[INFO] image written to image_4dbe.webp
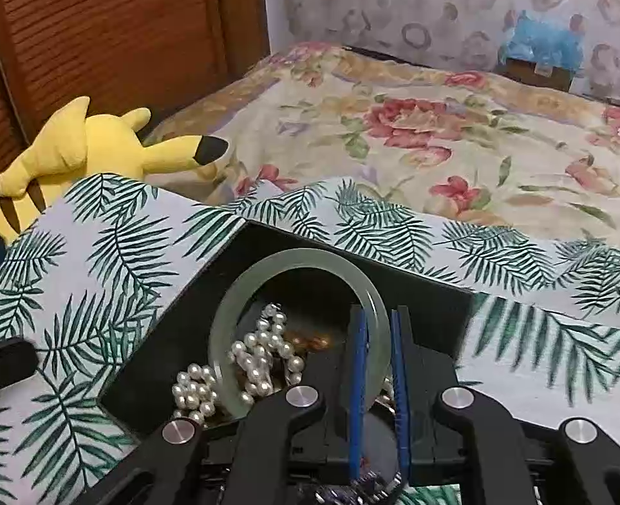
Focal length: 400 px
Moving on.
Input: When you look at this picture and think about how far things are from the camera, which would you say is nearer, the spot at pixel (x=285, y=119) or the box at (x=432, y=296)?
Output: box at (x=432, y=296)
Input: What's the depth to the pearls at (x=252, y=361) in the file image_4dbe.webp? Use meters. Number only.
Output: 0.184
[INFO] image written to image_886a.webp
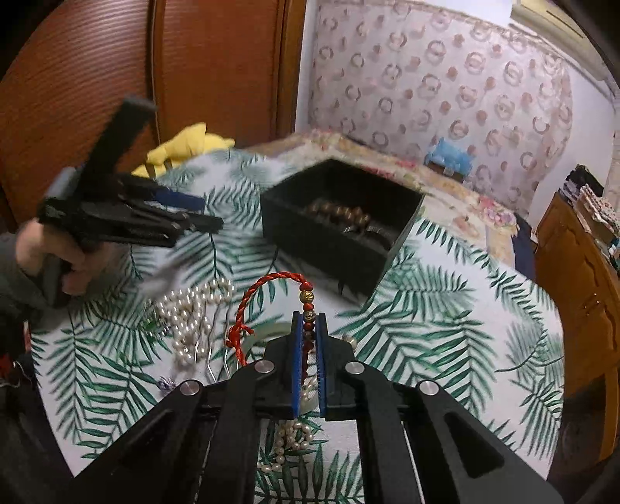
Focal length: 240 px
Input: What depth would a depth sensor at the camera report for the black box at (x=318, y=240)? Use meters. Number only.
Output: 0.201
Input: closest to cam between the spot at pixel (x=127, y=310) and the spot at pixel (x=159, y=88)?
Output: spot at pixel (x=127, y=310)
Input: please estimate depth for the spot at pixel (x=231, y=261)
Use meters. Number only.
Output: 0.229
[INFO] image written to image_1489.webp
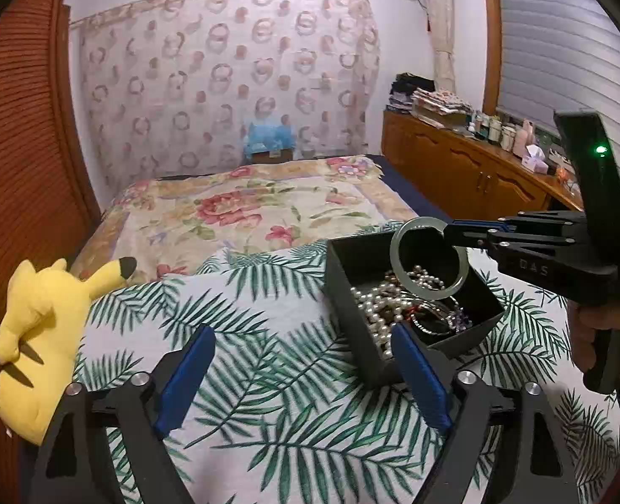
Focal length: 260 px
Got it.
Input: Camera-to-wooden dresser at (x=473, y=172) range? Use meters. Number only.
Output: 1.239
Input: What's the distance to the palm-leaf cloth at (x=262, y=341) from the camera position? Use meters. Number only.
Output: 0.219
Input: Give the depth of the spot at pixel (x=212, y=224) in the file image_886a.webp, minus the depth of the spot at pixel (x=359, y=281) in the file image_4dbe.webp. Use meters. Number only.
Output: 0.083
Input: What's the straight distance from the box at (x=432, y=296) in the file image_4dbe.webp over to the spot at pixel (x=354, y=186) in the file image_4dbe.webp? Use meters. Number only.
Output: 0.547
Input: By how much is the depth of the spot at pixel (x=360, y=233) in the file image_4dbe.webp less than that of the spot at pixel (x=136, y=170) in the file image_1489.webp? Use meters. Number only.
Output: 1.019
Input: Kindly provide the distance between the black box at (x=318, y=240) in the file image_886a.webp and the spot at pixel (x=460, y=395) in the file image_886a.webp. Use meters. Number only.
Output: 0.180
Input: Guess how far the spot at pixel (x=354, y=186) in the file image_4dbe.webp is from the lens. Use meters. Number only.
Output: 0.702
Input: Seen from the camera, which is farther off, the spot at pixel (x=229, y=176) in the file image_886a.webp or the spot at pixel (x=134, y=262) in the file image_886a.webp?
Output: spot at pixel (x=229, y=176) in the file image_886a.webp
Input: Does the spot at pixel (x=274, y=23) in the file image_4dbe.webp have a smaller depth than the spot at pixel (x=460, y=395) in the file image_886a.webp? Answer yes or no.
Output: No
